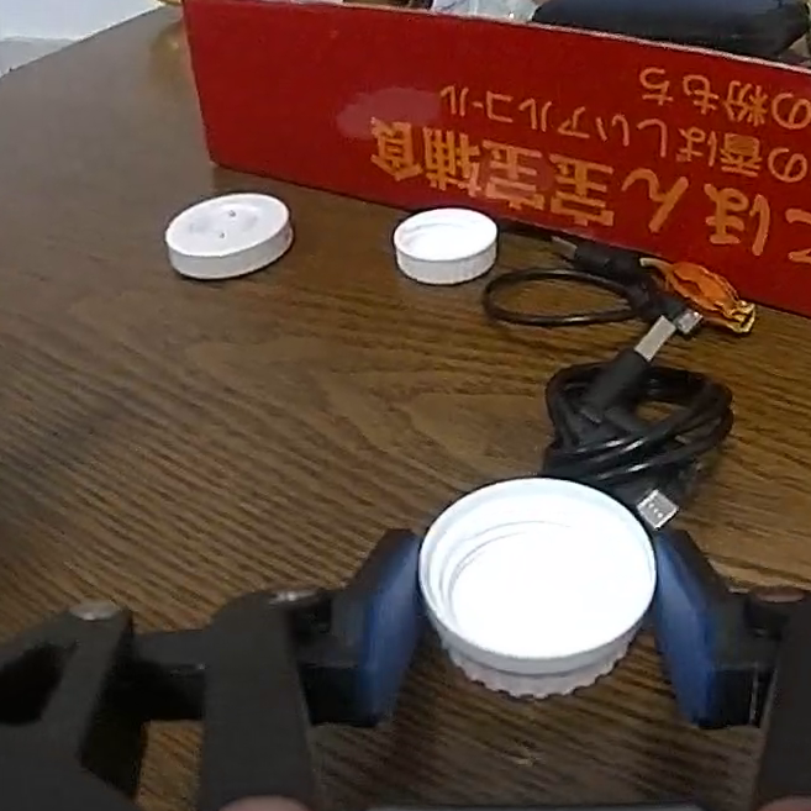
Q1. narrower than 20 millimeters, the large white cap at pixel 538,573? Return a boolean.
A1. false

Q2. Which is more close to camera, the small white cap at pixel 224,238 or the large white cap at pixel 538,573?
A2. large white cap

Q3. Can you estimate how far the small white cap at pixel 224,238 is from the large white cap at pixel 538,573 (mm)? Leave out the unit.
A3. 188

